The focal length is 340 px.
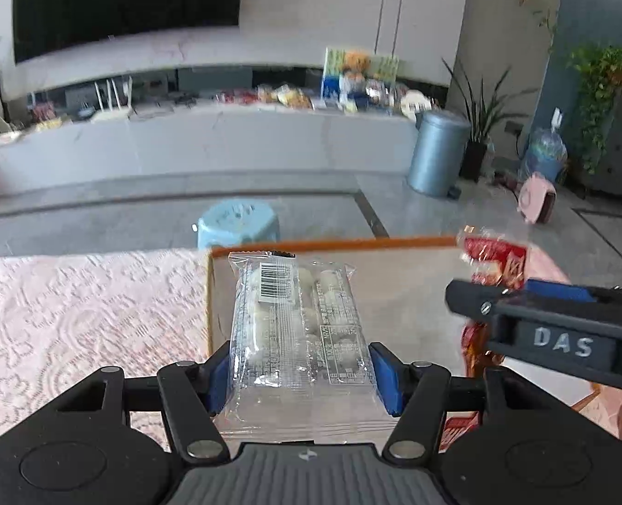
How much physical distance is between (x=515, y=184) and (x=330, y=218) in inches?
52.51

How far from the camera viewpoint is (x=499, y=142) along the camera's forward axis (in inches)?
79.83

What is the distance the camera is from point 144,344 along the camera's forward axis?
0.327m

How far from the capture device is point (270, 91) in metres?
1.606

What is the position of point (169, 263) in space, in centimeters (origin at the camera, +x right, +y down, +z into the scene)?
(-18.8, 1.4, 43.0)

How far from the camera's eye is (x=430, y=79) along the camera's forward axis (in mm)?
1700

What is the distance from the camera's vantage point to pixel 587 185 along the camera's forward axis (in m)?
1.978

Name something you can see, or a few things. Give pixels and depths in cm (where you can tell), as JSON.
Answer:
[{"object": "shallow orange-rimmed box", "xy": [417, 310], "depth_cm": 39.5}, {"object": "pink lace cloth", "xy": [51, 310]}]

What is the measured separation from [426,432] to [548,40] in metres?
2.584

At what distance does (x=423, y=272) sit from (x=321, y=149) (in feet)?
4.403

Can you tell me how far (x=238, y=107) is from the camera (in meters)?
1.472

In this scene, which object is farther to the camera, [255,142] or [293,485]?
[255,142]

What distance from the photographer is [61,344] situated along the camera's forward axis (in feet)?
0.999

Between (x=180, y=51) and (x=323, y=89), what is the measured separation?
0.751 meters

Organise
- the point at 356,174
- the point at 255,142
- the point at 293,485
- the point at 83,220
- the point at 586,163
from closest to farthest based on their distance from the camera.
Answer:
the point at 293,485 → the point at 83,220 → the point at 255,142 → the point at 356,174 → the point at 586,163

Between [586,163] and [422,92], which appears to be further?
[586,163]

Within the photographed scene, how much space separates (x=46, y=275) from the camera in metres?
0.385

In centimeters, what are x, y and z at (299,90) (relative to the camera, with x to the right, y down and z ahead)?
(-5.8, -83.6, 163.1)
